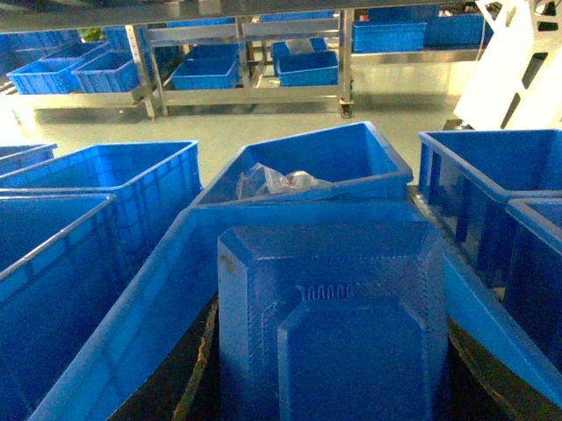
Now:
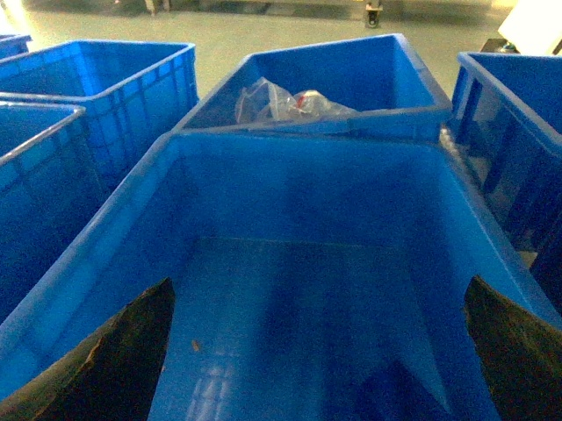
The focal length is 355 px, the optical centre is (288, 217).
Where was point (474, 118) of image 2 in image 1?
[440, 184]
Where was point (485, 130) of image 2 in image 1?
[450, 192]
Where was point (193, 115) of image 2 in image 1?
[204, 194]
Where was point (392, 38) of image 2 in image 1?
[362, 124]
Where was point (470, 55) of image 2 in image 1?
[427, 134]
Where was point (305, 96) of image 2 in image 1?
[294, 175]
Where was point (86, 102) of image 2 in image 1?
[115, 190]
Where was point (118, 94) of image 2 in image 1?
[139, 183]
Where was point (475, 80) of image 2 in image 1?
[434, 152]
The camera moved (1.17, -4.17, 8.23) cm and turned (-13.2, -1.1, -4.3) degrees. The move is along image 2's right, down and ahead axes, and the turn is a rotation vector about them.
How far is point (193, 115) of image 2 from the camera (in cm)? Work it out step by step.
In image 1: (204, 194)
Lens distortion: small
Corrected for the turn = (204, 194) rotated by (13.2, 1.1, 4.3) degrees = (213, 103)
Disparity in x = 213 - 193 = 20 px
Pixels from centre = 213 - 288 = -75 px
Depth = (focal length * move right - pixels from centre * move ahead) / disparity = (355 * 1.17 - (-75) * 8.23) / 20 = (415.35 - (-617.25)) / 20 = 1032.6 / 20 = 51.6 cm
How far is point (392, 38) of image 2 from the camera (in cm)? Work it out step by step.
In image 1: (362, 124)
Lens distortion: small
Corrected for the turn = (362, 124) rotated by (13.2, 1.1, 4.3) degrees = (387, 36)
Disparity in x = 387 - 392 = -5 px, too small to triangulate
Estimated depth ≈ 75.9 cm
